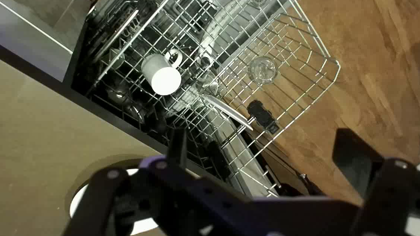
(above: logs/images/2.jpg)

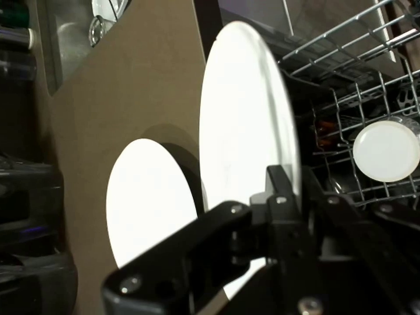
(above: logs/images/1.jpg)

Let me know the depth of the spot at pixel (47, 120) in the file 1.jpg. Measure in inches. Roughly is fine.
29

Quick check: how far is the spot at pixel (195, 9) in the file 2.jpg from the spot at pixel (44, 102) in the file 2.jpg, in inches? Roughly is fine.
19

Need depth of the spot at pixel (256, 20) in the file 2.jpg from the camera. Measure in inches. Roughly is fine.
32

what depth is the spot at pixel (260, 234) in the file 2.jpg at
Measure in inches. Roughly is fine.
3

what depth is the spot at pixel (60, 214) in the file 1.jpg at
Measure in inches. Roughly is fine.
27

